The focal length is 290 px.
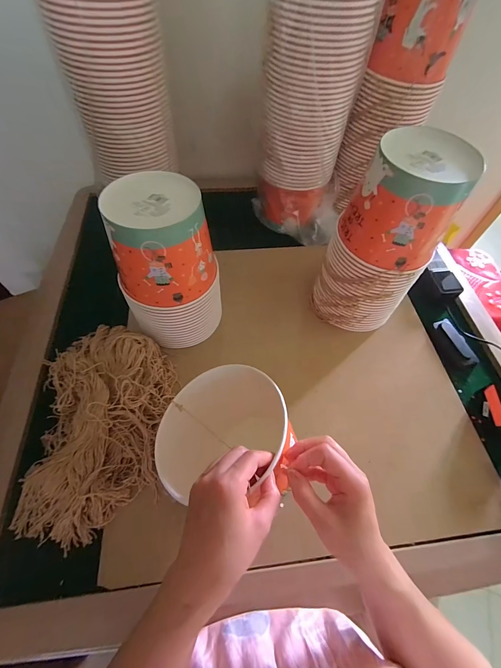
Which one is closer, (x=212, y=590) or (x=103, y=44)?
(x=212, y=590)

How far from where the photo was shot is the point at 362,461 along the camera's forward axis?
462 millimetres

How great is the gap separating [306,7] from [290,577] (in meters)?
0.787

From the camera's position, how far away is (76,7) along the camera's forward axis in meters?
0.379

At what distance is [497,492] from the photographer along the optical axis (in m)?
0.446

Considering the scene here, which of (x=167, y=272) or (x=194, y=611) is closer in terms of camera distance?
(x=194, y=611)

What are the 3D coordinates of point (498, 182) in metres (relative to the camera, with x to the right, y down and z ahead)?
(0.922, -0.565, 1.094)

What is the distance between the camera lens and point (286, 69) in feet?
1.524

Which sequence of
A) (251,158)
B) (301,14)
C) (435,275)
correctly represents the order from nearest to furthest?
(301,14) → (435,275) → (251,158)

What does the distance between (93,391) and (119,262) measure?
0.202m

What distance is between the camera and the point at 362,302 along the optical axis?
0.512 metres

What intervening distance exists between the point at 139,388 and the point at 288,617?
1.172ft

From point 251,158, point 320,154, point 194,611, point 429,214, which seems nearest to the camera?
point 194,611

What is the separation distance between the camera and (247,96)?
0.776 m

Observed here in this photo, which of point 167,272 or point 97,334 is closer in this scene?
point 167,272

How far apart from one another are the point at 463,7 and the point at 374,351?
548mm

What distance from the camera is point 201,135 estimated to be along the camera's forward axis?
797mm

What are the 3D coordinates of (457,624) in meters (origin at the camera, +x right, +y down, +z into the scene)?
(0.645, 0.906, 0.916)

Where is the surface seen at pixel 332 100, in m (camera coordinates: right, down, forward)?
(0.137, -0.392, 0.492)

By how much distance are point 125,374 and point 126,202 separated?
25.1 cm

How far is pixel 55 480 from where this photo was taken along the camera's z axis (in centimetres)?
39.3

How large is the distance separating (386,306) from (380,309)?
12mm

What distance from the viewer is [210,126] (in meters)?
0.794
